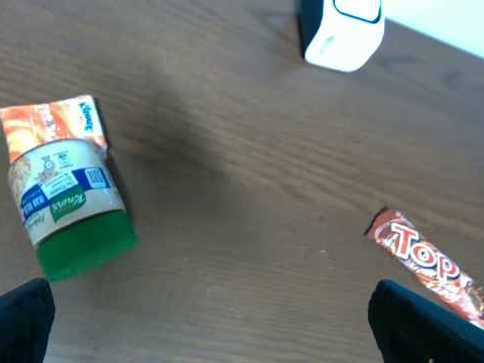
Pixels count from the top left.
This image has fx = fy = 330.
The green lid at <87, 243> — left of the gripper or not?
Yes

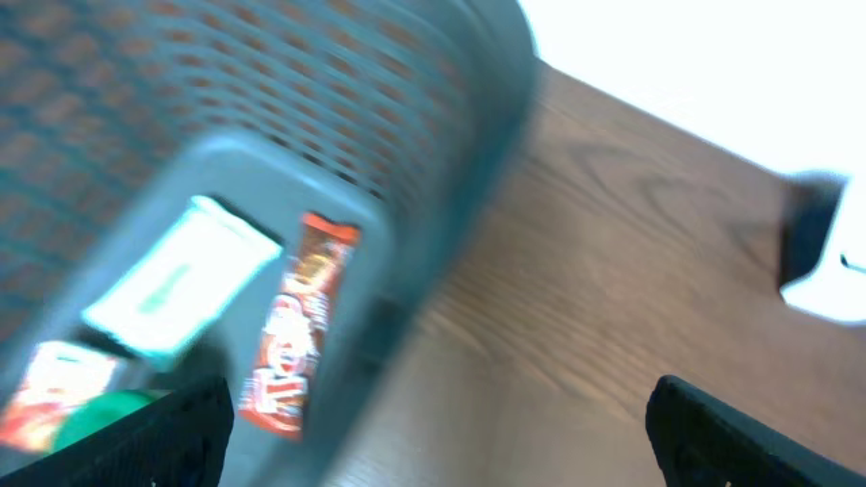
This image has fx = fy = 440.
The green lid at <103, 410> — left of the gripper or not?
Yes

